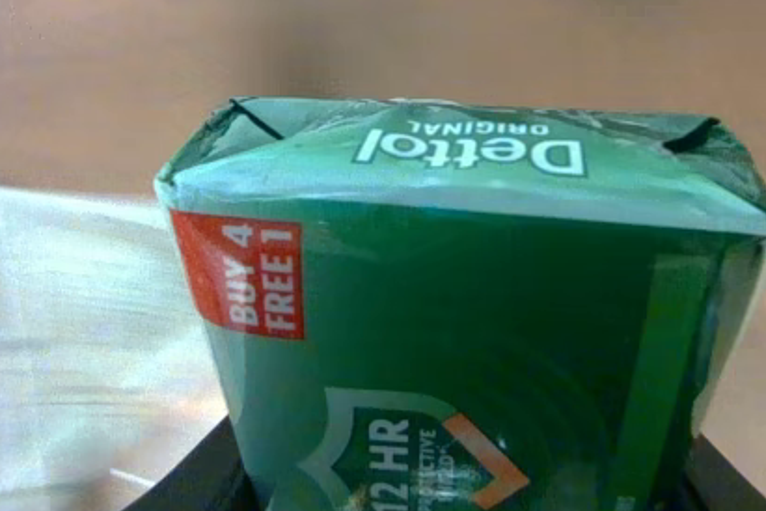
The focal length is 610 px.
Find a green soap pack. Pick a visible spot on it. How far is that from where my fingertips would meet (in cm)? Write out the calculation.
Where the fingertips would meet: pixel (460, 426), depth ≈ 9.5 cm
Green soap pack: pixel (468, 301), depth ≈ 5.2 cm
Forward = object depth − fingertip depth = 5.2 − 9.5 = -4.3 cm
Right of the fingertips ≈ 0.1 cm
Down from the fingertips ≈ -2.7 cm
Distance = √(forward² + right² + down²) = √((-4.3)² + 0.1² + (-2.7)²) = 5.1 cm
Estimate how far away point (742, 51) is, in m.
0.326
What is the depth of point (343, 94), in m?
0.333
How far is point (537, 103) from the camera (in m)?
0.331
